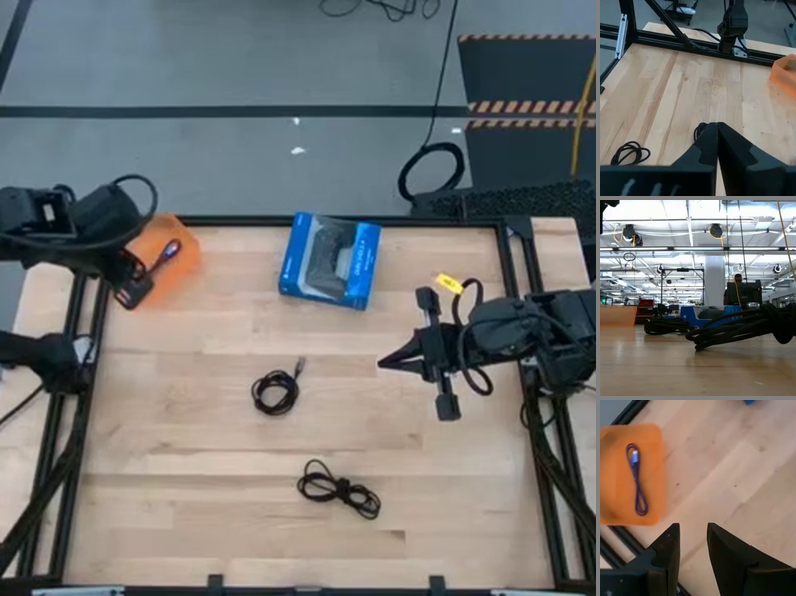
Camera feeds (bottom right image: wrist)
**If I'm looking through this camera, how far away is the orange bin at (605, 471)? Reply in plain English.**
Relative to the camera, the orange bin at (605, 471) sits at a depth of 362 mm.

